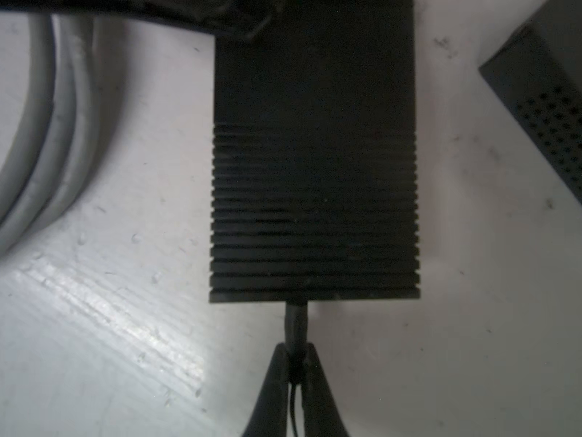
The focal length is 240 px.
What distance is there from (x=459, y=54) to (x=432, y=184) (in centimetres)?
5.7

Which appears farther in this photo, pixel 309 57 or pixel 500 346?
pixel 500 346

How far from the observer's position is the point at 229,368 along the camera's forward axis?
103mm

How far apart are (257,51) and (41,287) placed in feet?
0.383

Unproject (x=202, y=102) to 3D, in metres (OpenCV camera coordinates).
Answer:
(-0.036, -0.045, 0.100)

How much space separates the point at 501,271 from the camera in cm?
11.0

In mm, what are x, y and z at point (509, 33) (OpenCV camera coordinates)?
(101, -80, 110)

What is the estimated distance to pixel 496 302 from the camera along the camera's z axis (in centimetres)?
11.0

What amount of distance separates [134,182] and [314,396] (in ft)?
0.317

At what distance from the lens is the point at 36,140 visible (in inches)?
3.27

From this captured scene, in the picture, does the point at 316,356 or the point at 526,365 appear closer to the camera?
the point at 316,356

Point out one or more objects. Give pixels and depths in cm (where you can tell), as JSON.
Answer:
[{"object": "ribbed black box", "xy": [314, 197]}, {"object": "desk", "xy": [98, 302], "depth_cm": 9.9}, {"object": "black plug", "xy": [295, 321], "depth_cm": 8.2}]

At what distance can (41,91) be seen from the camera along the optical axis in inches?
3.23

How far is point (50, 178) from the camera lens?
8.7 cm

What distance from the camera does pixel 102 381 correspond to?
0.099 meters

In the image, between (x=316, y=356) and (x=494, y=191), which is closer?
(x=316, y=356)

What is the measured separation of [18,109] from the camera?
96 millimetres

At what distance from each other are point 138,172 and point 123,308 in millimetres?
51
